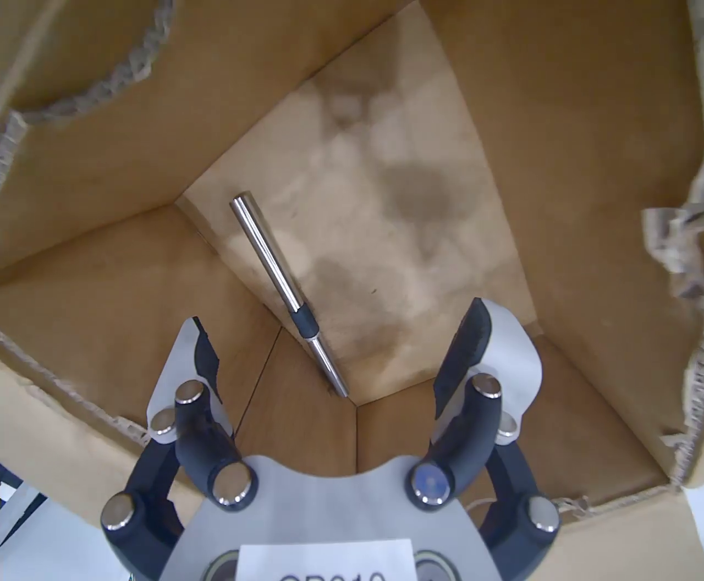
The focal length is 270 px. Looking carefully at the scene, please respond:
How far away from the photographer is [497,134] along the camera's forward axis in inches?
5.85

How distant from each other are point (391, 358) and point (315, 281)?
0.391 feet

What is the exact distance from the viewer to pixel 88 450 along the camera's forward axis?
0.116m

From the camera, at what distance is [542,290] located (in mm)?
205

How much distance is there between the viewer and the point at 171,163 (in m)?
0.150

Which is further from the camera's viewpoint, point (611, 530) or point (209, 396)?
point (611, 530)

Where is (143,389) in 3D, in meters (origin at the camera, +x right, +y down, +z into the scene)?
(-0.109, 0.050, 0.140)

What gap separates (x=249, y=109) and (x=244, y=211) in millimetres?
73

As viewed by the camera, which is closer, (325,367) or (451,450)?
(451,450)

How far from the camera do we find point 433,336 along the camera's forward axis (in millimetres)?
271

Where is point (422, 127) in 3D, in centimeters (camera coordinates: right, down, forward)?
(5.2, -11.7, 18.0)

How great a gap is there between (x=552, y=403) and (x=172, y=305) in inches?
11.55

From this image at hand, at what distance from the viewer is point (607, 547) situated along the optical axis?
143mm

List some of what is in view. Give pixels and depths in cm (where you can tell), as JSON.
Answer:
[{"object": "metal rod", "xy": [286, 291], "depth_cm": 23.6}, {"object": "cardboard box", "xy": [550, 120]}]

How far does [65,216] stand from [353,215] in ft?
0.560

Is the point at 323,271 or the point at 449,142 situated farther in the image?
the point at 323,271

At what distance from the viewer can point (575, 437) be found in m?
0.184

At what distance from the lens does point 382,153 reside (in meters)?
0.189
